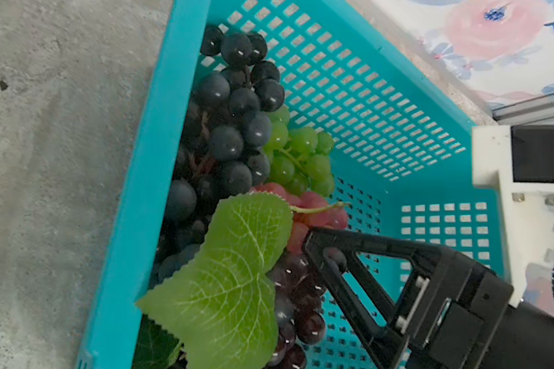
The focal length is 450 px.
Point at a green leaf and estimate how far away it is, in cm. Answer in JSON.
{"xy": [215, 304], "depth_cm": 16.7}
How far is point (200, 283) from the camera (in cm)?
16.1
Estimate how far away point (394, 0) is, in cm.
54.7
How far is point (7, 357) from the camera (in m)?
0.210
